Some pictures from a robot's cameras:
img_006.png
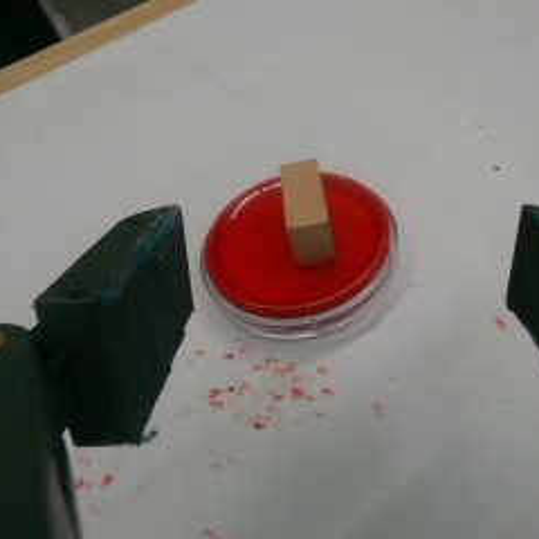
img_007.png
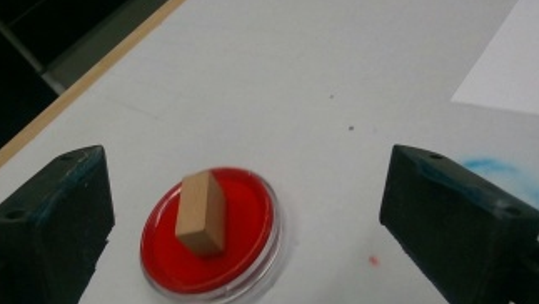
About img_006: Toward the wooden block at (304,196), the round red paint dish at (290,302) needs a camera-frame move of 0.5 cm right, 3.9 cm up and 0.1 cm forward.
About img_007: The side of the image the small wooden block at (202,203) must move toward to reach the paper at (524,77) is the right.
